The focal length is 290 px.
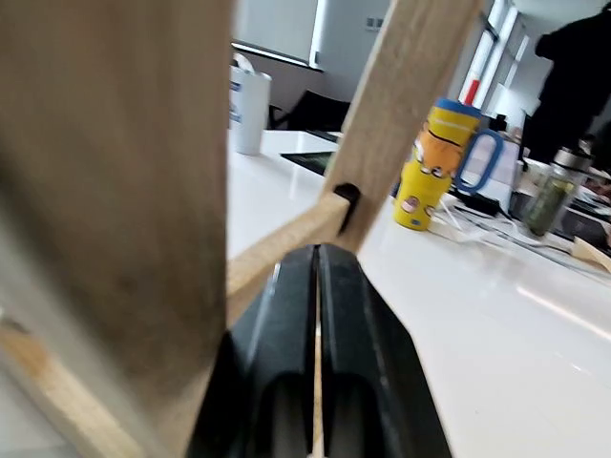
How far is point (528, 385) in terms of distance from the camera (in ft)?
0.841

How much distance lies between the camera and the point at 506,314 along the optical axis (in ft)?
1.135

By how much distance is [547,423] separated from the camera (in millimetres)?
225

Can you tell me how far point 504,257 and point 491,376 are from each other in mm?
312

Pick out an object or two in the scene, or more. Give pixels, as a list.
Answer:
- crossbar (286, 240)

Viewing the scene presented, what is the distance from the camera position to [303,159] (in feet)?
2.483

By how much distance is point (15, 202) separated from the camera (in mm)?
41

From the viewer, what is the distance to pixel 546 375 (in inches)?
10.72

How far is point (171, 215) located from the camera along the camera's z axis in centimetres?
5.8

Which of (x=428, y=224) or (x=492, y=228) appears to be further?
(x=492, y=228)

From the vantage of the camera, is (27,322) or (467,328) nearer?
(27,322)

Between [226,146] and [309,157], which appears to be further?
[309,157]

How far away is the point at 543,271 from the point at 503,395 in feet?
1.126

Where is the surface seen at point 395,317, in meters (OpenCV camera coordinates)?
(0.020, 0.018, 0.069)

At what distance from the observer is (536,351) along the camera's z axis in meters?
0.299

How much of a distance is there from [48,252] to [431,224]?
0.552 m

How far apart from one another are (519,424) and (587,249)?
52.1 centimetres

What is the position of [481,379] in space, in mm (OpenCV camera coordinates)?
(146, 118, 250)
